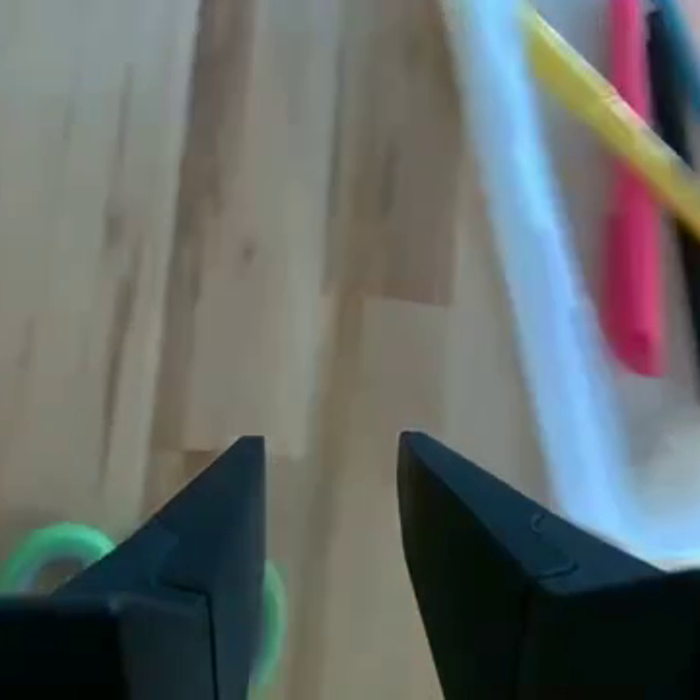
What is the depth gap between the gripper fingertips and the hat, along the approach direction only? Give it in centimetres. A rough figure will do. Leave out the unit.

Hat not found.

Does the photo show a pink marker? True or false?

True.

